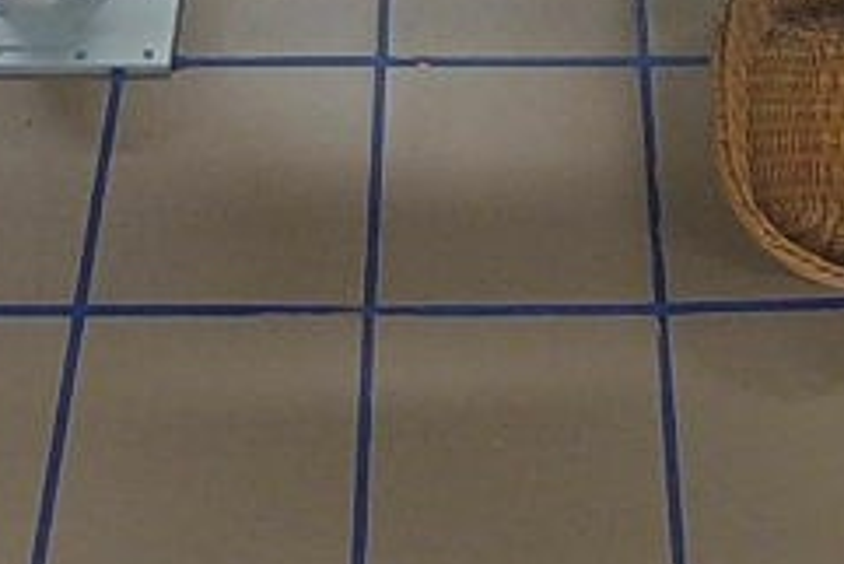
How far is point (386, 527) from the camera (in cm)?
97.9
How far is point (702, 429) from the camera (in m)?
1.014
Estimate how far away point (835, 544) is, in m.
0.968
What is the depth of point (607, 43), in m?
1.191
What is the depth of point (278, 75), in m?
1.178
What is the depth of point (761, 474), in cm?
99.6
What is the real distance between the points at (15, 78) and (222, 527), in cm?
46.1
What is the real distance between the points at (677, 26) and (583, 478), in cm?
42.9
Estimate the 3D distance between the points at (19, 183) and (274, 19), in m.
0.270
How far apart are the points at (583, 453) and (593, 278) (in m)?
0.147
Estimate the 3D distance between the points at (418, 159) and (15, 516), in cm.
42.6
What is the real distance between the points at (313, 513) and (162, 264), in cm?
25.0
